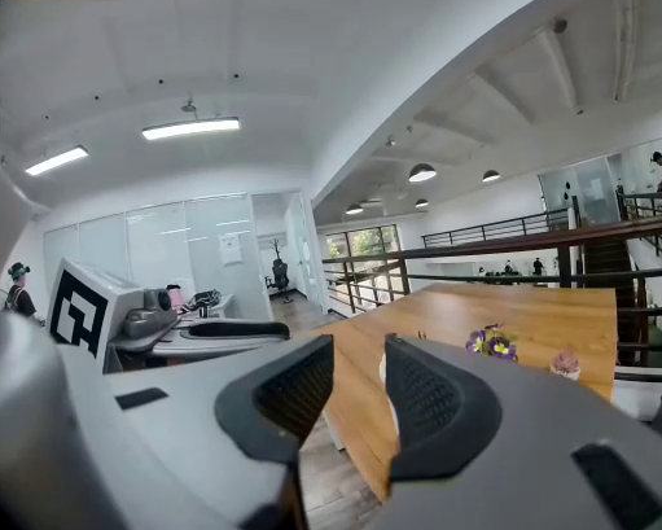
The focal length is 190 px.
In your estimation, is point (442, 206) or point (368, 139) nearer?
point (368, 139)

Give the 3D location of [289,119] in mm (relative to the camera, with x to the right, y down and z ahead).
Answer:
(-741, -2338, 2688)

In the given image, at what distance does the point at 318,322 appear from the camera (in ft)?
10.525

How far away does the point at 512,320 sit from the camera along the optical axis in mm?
514

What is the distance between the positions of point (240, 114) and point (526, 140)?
6.287 meters

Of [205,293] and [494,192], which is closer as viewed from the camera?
[205,293]

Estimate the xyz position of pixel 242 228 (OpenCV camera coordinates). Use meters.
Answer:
(-1.436, -0.559, 3.044)

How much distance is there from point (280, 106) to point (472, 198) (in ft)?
18.782

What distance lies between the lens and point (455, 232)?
557.8 centimetres

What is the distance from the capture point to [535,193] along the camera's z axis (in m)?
3.257

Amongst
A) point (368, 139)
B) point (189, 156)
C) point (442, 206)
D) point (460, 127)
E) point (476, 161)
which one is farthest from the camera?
point (442, 206)

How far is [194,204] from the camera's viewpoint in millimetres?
2750

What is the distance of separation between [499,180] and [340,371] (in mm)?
6291

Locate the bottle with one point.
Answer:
(381, 367)

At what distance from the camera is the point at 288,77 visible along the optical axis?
1.850m

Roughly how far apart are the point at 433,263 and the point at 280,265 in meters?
4.617

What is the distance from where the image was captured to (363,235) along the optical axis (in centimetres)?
588.1

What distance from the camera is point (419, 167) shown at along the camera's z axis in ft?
9.154
